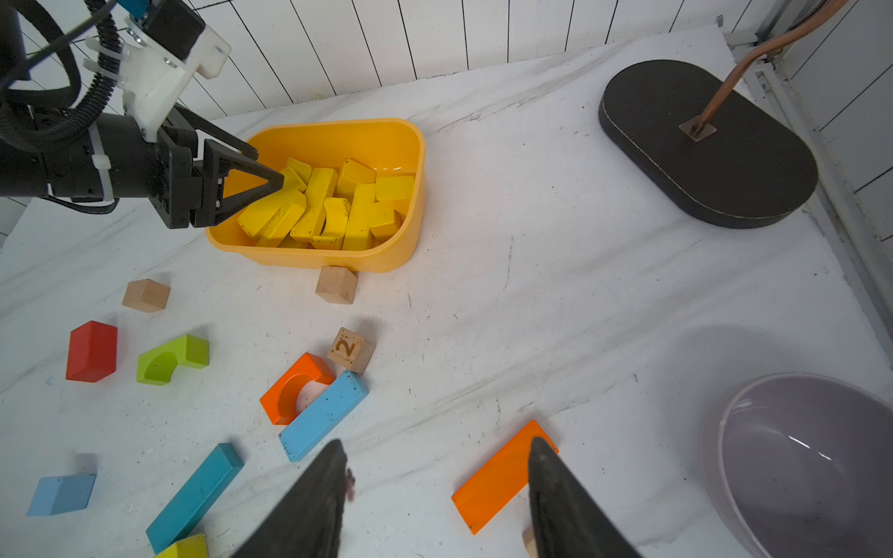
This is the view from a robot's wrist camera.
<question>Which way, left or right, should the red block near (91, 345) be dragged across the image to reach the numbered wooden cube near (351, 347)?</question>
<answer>Right</answer>
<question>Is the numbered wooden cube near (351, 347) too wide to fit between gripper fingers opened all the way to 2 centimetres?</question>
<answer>Yes</answer>
